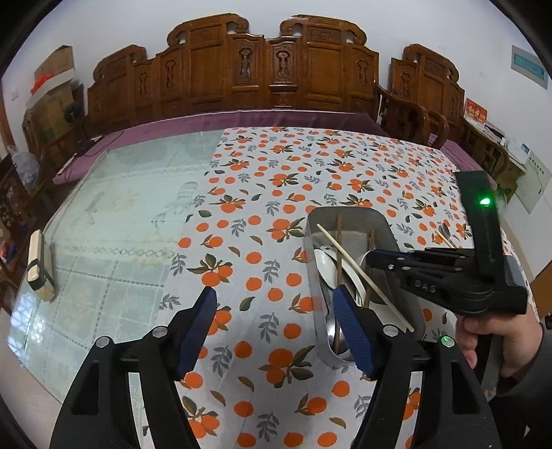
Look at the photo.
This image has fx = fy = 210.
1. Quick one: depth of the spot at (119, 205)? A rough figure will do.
Approx. 39 cm.
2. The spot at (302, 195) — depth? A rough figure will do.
Approx. 40 cm.
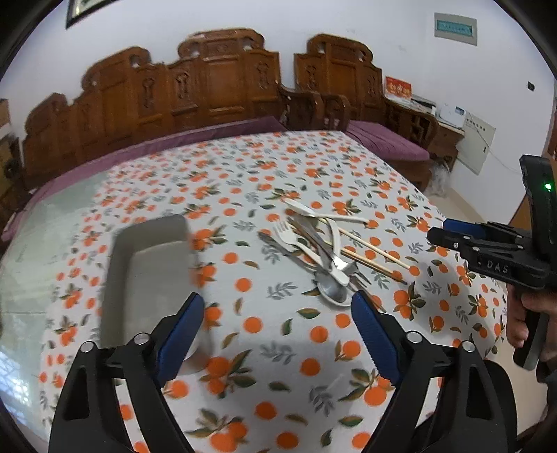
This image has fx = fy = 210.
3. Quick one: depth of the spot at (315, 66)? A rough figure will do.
Approx. 106 cm.
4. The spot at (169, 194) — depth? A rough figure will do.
Approx. 41 cm.
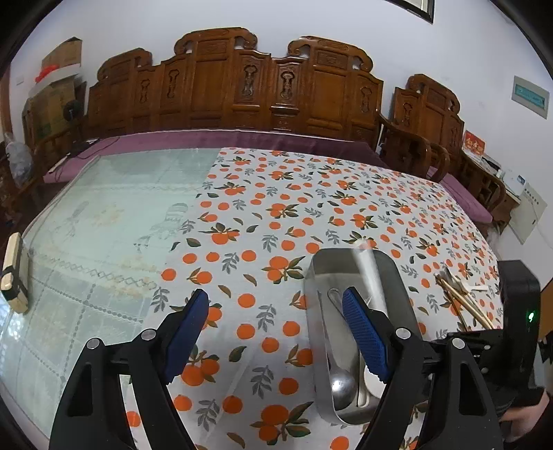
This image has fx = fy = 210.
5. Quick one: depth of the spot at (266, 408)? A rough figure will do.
Approx. 16 cm.
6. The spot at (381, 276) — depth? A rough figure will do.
Approx. 28 cm.
